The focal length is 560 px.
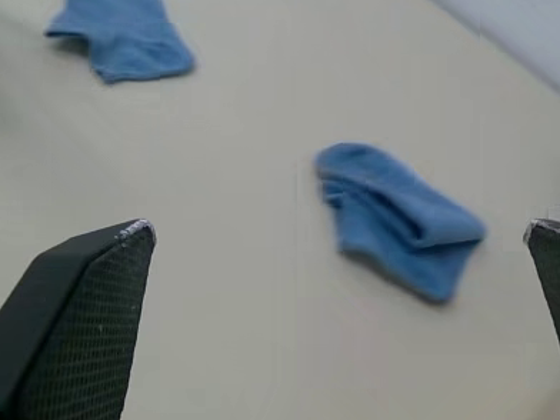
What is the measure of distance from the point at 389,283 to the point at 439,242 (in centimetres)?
4.7

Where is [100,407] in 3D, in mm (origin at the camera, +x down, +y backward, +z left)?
(27, -77, 24)

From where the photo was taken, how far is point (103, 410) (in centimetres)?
7.8

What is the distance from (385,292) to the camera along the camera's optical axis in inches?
12.25

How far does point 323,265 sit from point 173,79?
0.548 ft

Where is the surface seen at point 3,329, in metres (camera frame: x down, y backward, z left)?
(0.014, -0.065, 0.032)

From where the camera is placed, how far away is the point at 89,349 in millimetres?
73

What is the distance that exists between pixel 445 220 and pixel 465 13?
1.464 feet

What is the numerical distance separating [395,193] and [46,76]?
0.226m

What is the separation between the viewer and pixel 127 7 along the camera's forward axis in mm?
408

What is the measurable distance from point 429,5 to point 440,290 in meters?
0.427

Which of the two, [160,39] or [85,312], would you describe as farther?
[160,39]

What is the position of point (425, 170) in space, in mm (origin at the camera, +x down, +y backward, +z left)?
(-28, -393, -103)

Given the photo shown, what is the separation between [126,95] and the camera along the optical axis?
353 mm

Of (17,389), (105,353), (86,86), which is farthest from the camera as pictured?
(86,86)

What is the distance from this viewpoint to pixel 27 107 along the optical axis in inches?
12.59

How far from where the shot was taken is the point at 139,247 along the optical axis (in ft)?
0.317

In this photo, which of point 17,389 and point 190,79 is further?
point 190,79

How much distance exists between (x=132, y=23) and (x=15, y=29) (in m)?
0.078

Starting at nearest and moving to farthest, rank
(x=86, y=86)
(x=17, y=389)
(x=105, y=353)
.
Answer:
(x=17, y=389), (x=105, y=353), (x=86, y=86)

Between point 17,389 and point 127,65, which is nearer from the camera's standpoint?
point 17,389

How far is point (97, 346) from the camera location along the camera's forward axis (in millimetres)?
76

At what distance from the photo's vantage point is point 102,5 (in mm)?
405
